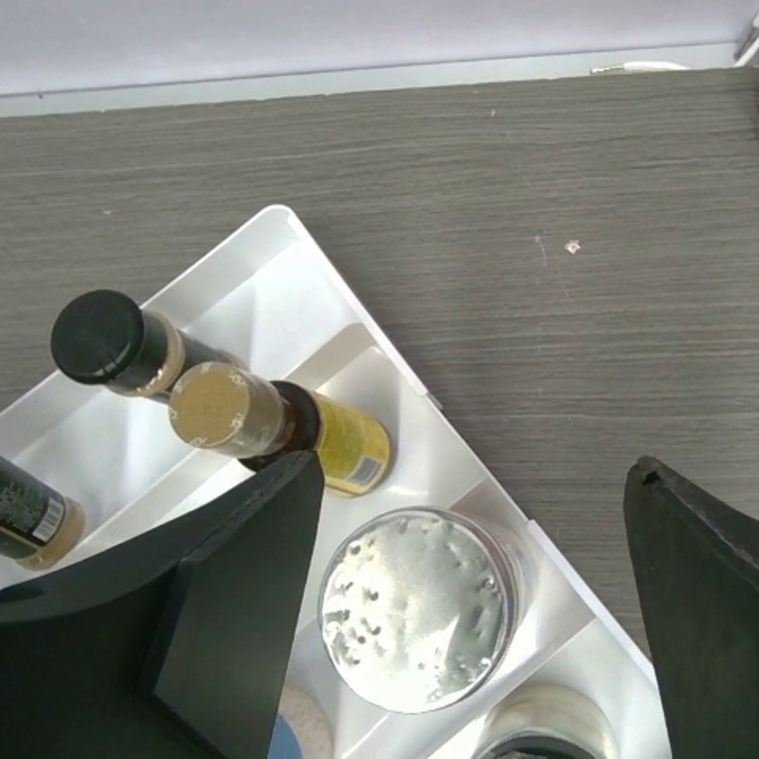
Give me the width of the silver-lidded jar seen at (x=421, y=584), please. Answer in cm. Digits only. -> 5.7
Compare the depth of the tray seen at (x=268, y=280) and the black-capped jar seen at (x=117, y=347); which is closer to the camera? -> black-capped jar
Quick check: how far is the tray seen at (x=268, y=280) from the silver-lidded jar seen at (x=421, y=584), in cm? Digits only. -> 24.9
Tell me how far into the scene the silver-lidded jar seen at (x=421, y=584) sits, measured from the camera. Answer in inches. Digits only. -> 7.7
